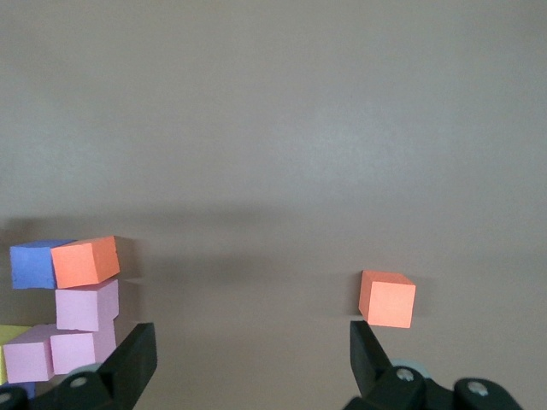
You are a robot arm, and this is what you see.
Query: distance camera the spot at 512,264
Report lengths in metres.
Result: About 0.50m
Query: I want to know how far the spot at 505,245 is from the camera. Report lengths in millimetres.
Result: About 495mm
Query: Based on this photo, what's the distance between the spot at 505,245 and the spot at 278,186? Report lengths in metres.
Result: About 0.36m
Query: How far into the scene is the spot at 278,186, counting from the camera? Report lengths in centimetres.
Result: About 50cm
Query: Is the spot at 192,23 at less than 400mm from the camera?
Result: No
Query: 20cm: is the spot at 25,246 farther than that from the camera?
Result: Yes
